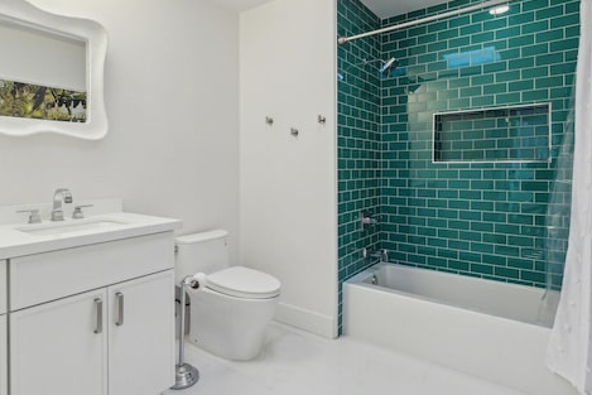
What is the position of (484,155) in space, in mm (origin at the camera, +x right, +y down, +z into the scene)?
(1396, -327, 2752)

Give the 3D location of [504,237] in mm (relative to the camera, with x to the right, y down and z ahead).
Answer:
(1491, 277, 2718)

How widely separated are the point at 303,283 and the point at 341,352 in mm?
506

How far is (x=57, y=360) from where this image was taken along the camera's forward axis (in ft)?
4.15

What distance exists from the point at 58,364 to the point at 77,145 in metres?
1.06

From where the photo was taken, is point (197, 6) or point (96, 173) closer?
point (96, 173)

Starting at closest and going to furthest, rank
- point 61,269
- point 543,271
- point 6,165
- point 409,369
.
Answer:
point 61,269 < point 6,165 < point 409,369 < point 543,271

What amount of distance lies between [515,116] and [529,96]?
154mm

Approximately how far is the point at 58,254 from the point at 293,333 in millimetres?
1745

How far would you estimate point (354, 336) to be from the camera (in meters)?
2.56

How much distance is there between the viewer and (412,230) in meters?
3.08

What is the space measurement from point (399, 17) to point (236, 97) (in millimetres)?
1589

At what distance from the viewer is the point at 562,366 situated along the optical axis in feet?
6.07

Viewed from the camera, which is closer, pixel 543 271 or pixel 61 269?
pixel 61 269

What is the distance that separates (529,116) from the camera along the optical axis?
257cm

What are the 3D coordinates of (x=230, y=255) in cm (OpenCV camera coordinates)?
(-54, 46, 282)

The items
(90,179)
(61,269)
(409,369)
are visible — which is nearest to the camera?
(61,269)

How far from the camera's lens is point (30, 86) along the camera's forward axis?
157 centimetres

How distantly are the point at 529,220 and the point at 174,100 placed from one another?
2603mm

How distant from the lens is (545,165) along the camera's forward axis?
255 cm

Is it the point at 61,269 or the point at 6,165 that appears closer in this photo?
the point at 61,269

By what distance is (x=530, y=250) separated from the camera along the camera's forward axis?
2640mm

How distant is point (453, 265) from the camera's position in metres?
2.92
